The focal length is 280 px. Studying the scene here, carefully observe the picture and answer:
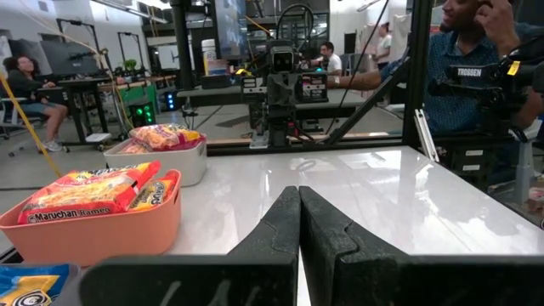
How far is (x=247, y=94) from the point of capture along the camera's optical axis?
582mm

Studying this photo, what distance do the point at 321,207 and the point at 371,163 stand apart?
602 mm

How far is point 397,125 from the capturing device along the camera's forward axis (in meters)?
0.909

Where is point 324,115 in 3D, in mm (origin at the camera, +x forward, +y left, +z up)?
(1120, -204, 165)

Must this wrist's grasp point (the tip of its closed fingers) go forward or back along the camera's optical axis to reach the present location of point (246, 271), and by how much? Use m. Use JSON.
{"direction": "back", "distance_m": 0.074}

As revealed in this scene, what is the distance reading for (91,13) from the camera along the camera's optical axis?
4317 mm

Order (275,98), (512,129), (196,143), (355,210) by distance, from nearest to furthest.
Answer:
(355,210)
(275,98)
(196,143)
(512,129)

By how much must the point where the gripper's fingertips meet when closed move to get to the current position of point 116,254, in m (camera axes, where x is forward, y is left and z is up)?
(0.227, 0.204, -0.102)

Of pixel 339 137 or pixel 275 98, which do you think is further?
pixel 339 137

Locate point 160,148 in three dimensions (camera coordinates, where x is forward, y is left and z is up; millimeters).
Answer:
(560, 232, 15)

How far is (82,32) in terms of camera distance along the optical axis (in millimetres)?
4248

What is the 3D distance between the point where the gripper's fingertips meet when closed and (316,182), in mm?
468

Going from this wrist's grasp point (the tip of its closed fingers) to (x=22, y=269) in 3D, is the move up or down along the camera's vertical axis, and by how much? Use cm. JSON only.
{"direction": "down", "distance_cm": 8.1}

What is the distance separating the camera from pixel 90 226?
318 millimetres

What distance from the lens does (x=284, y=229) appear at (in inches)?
2.78

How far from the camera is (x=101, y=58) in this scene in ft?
13.696

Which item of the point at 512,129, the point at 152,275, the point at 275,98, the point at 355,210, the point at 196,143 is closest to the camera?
the point at 152,275

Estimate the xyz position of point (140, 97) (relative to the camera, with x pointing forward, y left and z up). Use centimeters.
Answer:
(499.4, 242.7, 106.6)

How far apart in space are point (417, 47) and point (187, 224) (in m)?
0.665

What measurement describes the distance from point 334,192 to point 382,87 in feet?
1.159

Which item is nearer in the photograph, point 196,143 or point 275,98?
point 275,98

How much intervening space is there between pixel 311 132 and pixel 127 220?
68.6 centimetres

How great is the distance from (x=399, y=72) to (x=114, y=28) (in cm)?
522.4

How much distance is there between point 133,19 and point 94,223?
18.557ft

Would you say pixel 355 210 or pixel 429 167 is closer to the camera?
pixel 355 210

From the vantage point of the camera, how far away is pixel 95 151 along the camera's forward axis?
12.387 ft

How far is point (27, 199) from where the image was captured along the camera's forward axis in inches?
14.78
